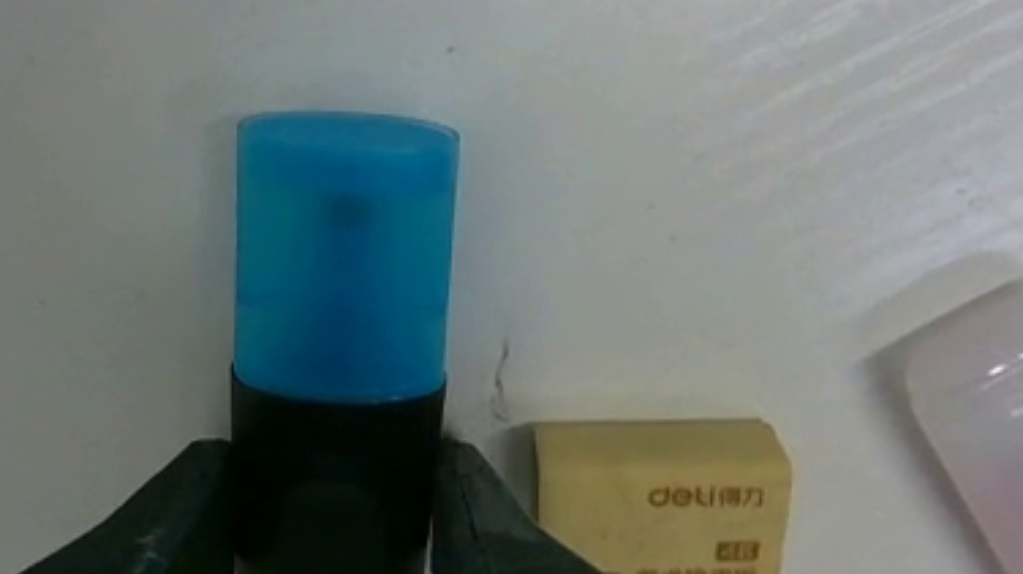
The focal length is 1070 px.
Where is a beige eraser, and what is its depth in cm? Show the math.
Pixel: (676, 507)
Opposite edges: (540, 508), (787, 508)
Span in pixels = 787 - 540 = 247 px
Physical span ~ 3.2 cm
Distance from the camera = focal length * physical span / span in pixels = 1070 * 3.2 / 247 = 13.9 cm
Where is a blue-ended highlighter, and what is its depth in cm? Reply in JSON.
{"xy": [344, 194], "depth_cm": 12.0}
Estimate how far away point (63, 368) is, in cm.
15.1
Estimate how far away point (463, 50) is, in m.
0.128
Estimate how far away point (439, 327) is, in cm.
13.4
